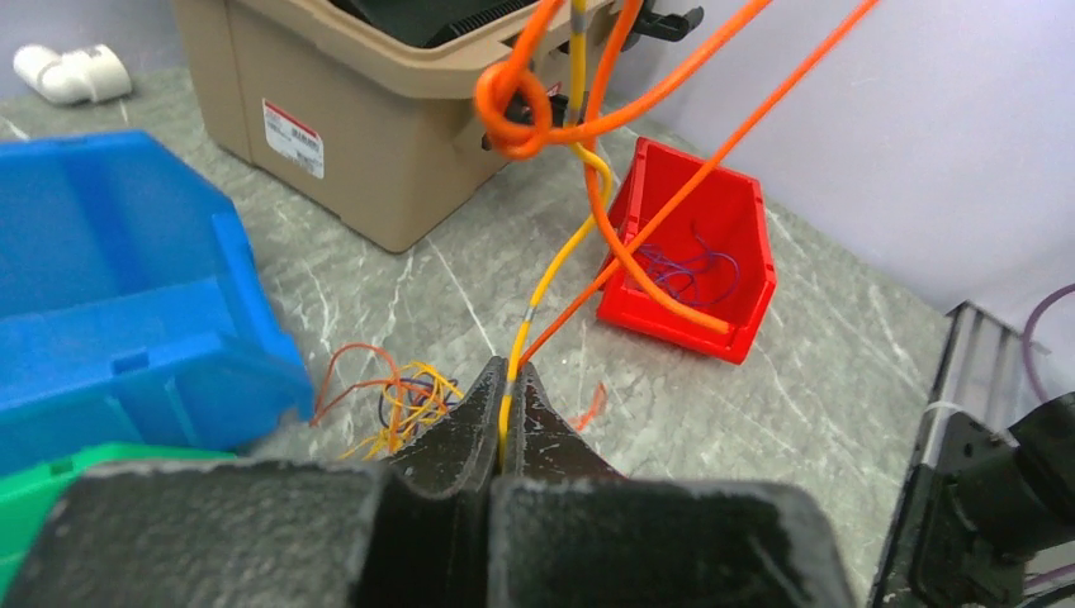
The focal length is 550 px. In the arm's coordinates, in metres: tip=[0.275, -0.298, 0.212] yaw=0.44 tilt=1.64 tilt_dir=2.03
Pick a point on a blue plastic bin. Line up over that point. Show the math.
Blue plastic bin: at (151, 357)
Where the gripper would land: (428, 585)
Offset right in the picture: about -0.127 m
Offset up in the picture: about 0.040 m
Picture right, in the arm's axes = (cos(yaw), sin(yaw)) = (cos(0.44), sin(0.44)) = (0.905, 0.426)
Picture up, in the arm's axes = (-sin(yaw), cos(yaw)) = (-0.426, 0.905)
Move = offset right * picture right + offset up * picture up = -0.127 * (0.905, 0.426) + 0.040 * (-0.426, 0.905) = (-0.132, -0.018) m
Goal = tip + move = (0.275, -0.298) + (-0.132, -0.018) = (0.143, -0.316) m
Length of the move = sqrt((-0.132)^2 + (-0.018)^2) = 0.133 m
Lined up before the move (within 0.02 m)? 0.133 >= 0.02, so no
